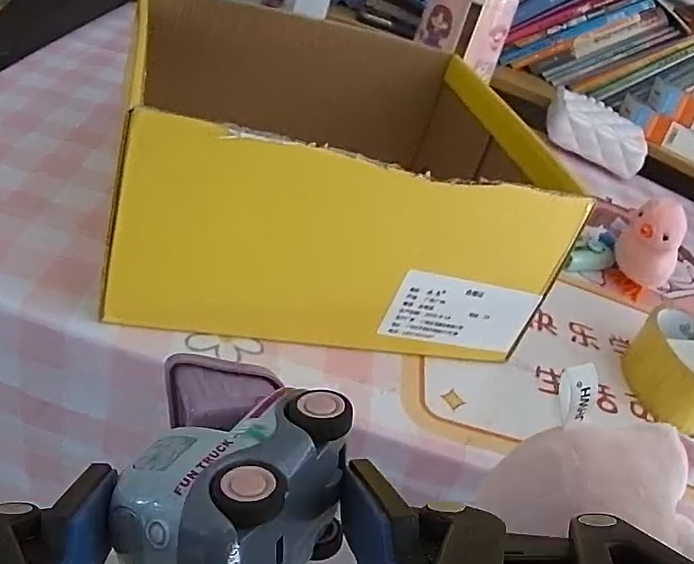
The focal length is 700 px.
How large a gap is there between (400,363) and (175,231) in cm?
14.5

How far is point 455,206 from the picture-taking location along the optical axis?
32.3 centimetres

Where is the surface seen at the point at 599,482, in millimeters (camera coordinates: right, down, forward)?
(76, 57, 189)

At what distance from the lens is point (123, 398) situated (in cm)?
33.0

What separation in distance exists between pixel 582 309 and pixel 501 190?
20.5 cm

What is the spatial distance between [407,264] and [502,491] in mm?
157

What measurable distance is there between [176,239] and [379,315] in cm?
11.3

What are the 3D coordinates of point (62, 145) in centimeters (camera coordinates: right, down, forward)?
(-19.3, -9.6, 44.3)

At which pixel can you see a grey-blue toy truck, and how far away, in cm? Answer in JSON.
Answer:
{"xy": [233, 529], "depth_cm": 10.4}

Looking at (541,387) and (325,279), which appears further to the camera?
(541,387)

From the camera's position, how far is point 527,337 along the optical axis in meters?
0.436

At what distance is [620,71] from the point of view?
856 mm

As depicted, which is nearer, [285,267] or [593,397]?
[285,267]

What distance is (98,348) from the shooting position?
31.6cm

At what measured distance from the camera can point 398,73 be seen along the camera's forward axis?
0.502 m

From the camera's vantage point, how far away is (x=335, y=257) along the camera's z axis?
1.082 feet

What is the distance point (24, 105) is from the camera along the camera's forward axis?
47.5 centimetres

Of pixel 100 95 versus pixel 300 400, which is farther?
pixel 100 95
